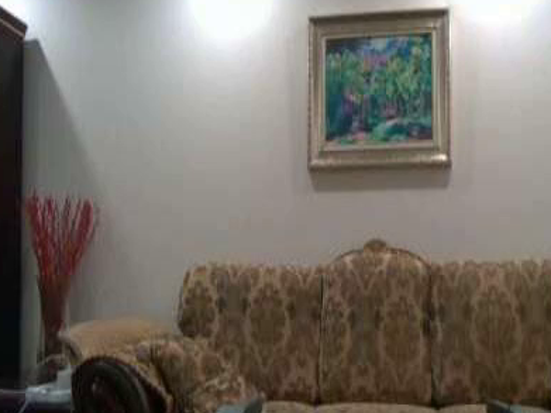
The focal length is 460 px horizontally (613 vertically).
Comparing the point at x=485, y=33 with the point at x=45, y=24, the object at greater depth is the point at x=45, y=24.
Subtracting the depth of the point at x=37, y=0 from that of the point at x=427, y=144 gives -0.76 m.
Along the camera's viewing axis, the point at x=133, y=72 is 3.04 m out.
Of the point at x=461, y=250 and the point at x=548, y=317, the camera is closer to the point at x=548, y=317.
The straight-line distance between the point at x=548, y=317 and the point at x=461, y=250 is 0.56 m.
